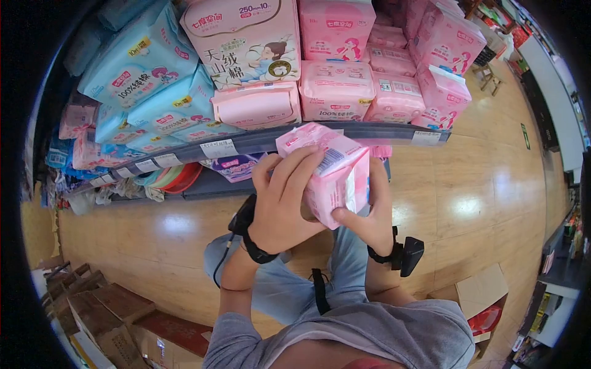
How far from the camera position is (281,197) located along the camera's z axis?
0.184 m

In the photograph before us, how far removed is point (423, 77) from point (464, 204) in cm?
96.8

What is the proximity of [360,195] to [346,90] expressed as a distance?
0.137 m

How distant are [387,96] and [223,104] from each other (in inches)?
8.31

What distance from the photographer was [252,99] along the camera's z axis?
0.598ft

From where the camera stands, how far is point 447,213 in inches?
31.51

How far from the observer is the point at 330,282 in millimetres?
547

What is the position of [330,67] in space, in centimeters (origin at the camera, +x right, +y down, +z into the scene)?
(3.1, -17.5, 21.5)

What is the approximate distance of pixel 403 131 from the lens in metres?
0.297

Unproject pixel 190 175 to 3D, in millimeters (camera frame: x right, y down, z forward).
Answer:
(-468, -76, 645)

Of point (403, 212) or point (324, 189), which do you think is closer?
point (324, 189)

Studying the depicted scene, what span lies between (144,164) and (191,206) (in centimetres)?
59.9

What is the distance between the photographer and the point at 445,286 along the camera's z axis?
2.512 feet

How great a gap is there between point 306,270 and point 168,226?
0.823 metres

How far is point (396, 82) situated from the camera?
0.217m

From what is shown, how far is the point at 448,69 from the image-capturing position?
18.0cm

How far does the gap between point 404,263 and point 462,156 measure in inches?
42.00

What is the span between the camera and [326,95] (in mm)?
220

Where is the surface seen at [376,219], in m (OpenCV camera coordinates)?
(0.085, 0.031, 0.222)
